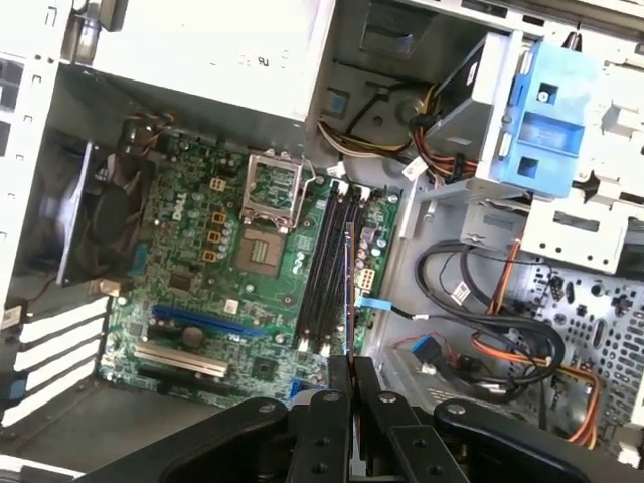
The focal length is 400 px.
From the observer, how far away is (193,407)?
0.382 meters

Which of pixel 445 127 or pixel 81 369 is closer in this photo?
pixel 445 127

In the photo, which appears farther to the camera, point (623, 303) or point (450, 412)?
point (623, 303)

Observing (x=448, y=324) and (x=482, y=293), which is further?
(x=448, y=324)

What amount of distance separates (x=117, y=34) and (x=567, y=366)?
0.384 m

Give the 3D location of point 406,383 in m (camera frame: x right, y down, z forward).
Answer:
(0.064, 0.107, 0.306)

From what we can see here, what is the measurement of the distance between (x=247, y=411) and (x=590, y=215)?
233mm

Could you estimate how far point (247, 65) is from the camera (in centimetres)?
23.2

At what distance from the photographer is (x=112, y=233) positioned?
287 millimetres

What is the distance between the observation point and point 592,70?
0.224 metres

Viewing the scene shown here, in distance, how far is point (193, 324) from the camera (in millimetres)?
383

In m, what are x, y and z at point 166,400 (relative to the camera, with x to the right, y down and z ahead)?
(-0.151, 0.150, 0.381)

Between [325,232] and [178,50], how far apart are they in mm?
196

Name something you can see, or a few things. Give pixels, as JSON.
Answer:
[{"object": "stick", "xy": [350, 291]}]

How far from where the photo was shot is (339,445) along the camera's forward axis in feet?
0.291

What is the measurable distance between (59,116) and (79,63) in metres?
0.033

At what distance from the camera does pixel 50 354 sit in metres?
0.305

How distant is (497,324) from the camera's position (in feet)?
1.181
